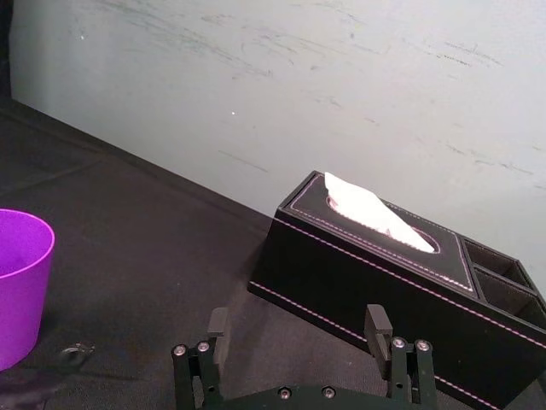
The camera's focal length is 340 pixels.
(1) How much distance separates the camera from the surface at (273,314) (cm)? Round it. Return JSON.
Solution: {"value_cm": 31}
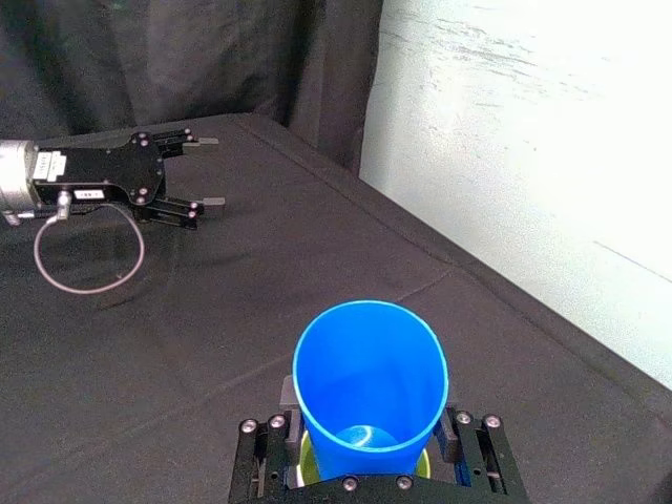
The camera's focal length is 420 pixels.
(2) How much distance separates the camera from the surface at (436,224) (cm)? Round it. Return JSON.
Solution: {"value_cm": 91}
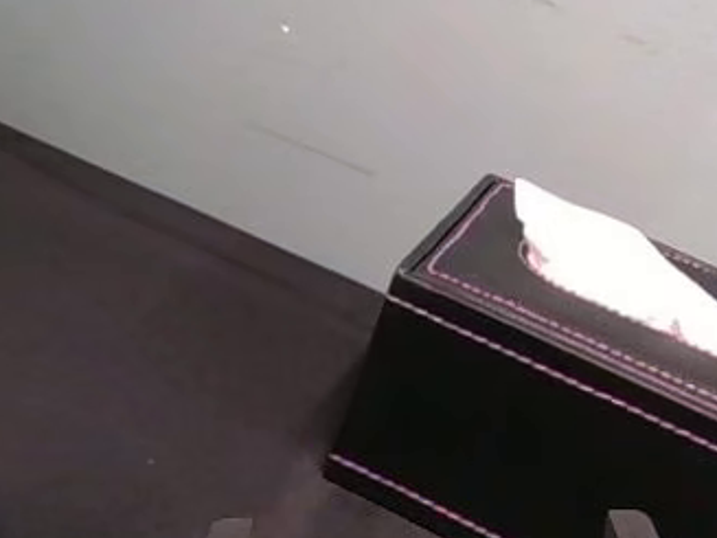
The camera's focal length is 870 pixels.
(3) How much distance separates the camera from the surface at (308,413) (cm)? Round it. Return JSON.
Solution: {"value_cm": 36}
